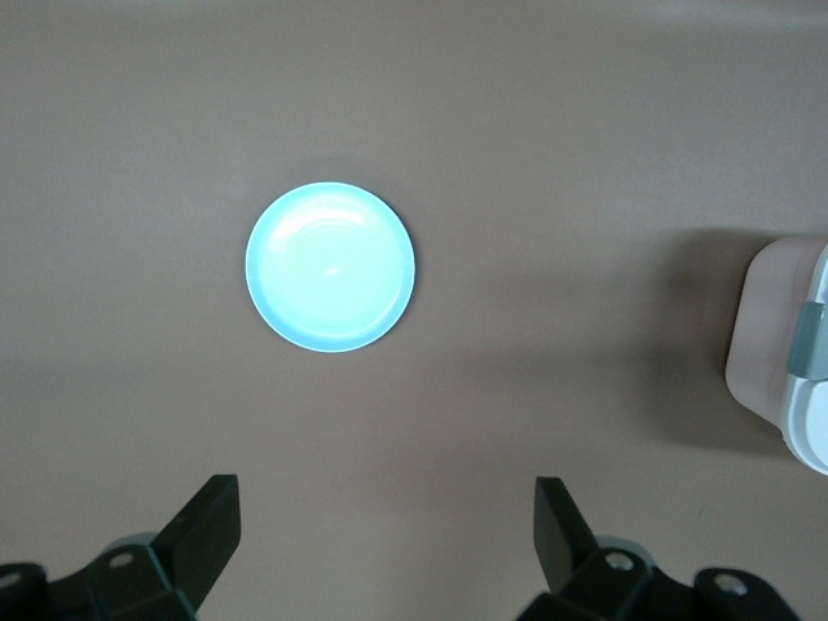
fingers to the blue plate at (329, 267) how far 16.5 in
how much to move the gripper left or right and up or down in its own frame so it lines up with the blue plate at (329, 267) 3.5 in to the left, 3.2 in up
